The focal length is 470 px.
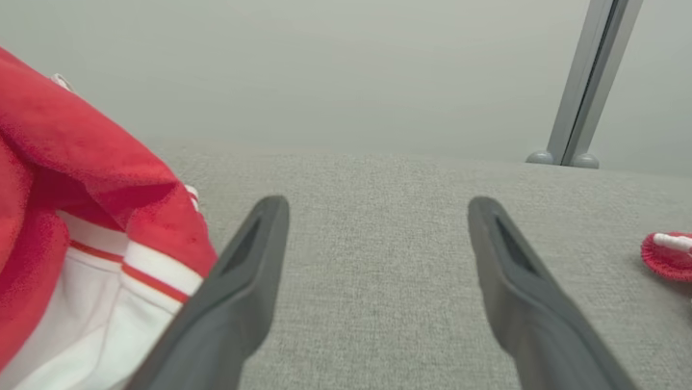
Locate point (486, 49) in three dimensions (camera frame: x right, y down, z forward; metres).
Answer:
(0.186, -0.193, 0.606)

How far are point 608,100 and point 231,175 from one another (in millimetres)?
542

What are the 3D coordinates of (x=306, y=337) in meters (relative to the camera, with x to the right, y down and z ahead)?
(-0.018, 0.065, 0.219)

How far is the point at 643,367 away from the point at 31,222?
0.894 ft

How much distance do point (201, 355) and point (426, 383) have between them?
0.15m

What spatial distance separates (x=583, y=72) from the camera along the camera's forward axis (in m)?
0.61

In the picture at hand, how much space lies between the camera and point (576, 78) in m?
0.61

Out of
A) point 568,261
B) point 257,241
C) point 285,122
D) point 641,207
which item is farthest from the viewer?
point 285,122

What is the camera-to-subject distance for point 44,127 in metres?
0.19

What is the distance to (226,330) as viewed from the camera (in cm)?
7.6

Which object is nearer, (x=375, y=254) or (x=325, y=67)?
(x=375, y=254)

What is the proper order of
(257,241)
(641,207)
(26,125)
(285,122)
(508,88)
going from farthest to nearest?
(285,122)
(508,88)
(641,207)
(26,125)
(257,241)

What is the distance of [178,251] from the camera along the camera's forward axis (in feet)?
0.63

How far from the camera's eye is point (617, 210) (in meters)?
0.32

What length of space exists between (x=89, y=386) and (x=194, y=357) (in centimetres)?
13.9

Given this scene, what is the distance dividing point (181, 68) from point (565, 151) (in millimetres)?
569

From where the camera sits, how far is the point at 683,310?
23.4 centimetres

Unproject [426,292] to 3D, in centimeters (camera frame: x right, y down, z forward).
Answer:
(4.2, 5.1, 24.4)

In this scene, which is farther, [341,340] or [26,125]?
[341,340]

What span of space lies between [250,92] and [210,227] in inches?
16.66

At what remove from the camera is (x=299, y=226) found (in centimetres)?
29.1

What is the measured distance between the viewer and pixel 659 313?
23.2 cm

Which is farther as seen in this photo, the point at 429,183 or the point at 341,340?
the point at 429,183
